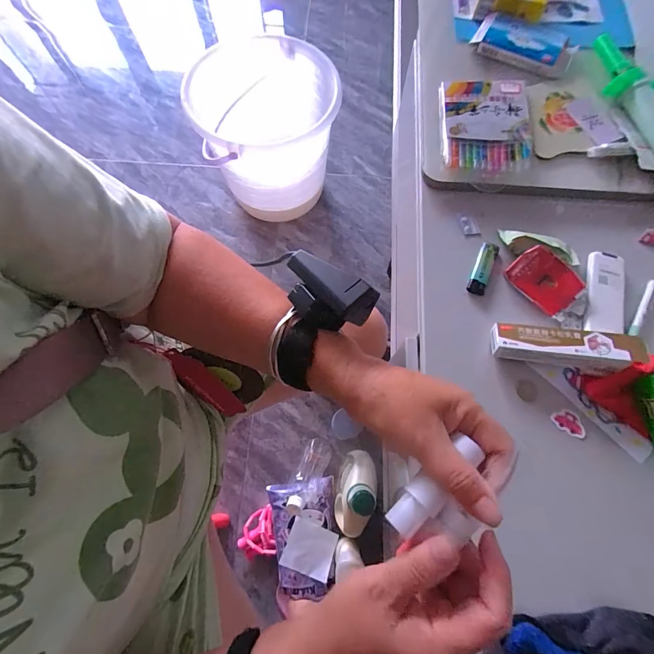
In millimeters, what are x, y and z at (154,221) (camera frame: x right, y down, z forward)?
(-127, -77, 254)

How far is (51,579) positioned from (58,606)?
0.54 inches

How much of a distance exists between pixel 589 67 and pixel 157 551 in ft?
2.564

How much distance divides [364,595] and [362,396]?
11.5 centimetres

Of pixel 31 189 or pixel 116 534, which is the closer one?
pixel 31 189

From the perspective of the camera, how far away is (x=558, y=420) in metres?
0.386

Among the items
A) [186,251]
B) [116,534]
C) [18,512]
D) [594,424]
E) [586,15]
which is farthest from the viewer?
[586,15]

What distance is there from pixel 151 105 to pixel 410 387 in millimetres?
1213

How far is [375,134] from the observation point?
1.028 metres

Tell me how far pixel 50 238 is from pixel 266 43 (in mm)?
800

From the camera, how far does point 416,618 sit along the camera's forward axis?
19.2cm

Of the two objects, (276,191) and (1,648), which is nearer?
(1,648)

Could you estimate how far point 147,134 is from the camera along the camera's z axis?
1.034 m

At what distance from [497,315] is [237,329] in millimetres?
326

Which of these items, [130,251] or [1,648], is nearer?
[1,648]

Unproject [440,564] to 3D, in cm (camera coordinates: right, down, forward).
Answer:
(6.3, 13.1, 19.0)

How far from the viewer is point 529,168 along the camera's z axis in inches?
18.06

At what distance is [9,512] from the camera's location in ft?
0.582

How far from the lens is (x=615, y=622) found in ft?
1.023

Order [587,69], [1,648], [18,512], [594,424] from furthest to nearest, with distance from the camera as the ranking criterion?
[587,69] → [594,424] → [18,512] → [1,648]

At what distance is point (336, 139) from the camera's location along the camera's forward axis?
1.004 m

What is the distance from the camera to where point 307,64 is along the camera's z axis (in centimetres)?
74.1

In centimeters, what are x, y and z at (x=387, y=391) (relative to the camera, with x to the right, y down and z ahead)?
(3.8, 4.0, 21.7)
